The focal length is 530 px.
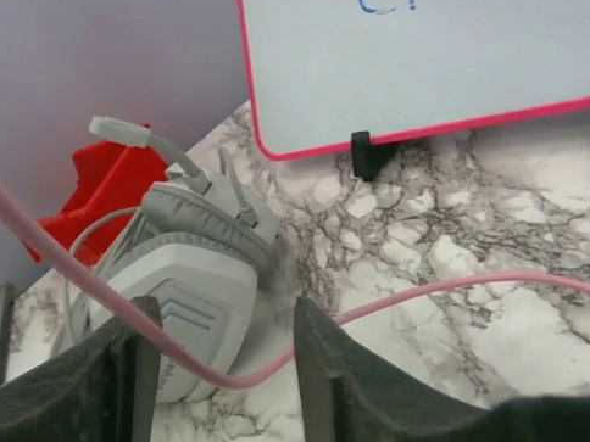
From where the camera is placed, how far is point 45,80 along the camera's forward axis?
576 mm

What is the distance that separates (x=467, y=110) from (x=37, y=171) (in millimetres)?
500

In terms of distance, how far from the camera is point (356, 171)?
14.81 inches

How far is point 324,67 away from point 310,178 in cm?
8.8

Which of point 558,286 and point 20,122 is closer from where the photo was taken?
point 558,286

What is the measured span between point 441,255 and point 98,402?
25.4cm

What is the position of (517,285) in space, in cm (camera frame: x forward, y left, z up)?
(27.2, -10.9, -3.2)

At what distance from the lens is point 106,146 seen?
0.56 m

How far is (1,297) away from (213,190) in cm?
46.4

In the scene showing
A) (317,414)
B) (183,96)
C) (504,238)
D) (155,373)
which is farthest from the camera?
(183,96)

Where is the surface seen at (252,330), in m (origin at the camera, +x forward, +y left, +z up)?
(0.350, 0.029, -0.073)

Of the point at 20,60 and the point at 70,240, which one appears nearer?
the point at 70,240

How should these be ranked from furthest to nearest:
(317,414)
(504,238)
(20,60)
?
1. (20,60)
2. (504,238)
3. (317,414)

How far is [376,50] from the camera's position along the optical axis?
36.8cm

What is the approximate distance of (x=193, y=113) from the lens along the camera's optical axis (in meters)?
0.66

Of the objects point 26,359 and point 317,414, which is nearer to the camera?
point 317,414

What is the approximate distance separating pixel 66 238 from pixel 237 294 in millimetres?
274

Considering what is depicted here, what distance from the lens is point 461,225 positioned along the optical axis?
31.8 centimetres

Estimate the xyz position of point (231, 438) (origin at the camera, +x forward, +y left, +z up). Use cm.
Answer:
(29.8, 3.7, -12.6)

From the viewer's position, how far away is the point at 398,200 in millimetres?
363

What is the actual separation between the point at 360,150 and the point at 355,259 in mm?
78

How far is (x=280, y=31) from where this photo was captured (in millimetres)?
420

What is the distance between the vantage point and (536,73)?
0.999 ft
